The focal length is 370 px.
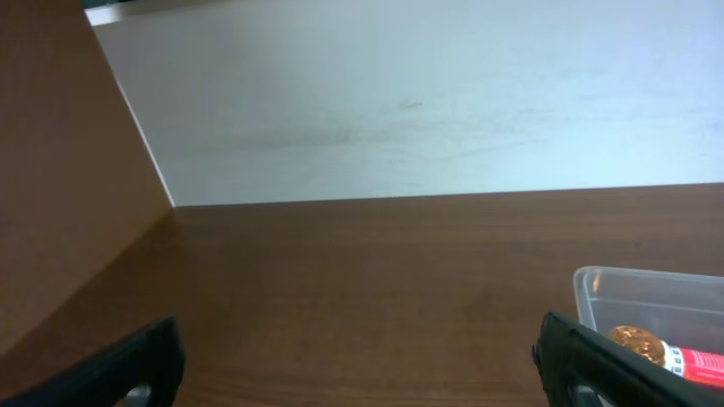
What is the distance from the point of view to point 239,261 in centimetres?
58.4

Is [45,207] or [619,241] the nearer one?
[619,241]

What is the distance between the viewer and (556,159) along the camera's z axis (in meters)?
0.616

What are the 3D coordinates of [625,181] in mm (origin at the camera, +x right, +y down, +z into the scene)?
(442, -39, 616)

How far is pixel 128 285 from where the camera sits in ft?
1.860

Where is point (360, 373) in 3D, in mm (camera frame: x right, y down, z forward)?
(-4, 174, 376)

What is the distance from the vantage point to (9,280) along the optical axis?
49.0 centimetres

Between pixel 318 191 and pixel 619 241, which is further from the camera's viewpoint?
pixel 318 191

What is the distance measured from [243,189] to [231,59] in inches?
9.88

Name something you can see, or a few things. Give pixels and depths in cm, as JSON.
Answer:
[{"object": "brown side panel", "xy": [57, 180], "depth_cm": 55.7}]

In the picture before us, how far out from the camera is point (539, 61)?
54.8 cm

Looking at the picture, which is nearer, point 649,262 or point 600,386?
point 600,386

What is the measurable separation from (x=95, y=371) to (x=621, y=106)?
0.689 m

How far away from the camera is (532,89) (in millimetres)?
568

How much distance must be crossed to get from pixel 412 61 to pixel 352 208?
273 millimetres

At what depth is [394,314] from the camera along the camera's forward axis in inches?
17.35

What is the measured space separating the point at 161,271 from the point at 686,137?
85.7cm

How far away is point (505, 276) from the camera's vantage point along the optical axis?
0.474 m
